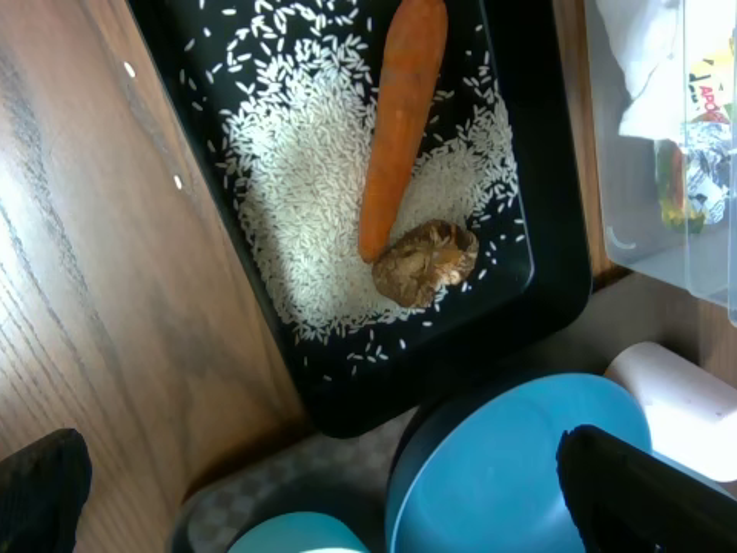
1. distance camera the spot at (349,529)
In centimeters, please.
33.6
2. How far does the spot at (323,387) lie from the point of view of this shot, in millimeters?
304
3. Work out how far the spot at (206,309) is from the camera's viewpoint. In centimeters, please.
26.6
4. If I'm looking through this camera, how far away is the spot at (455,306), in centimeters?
32.5
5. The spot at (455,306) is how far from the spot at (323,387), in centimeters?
9.8
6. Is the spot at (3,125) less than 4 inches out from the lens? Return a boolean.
false
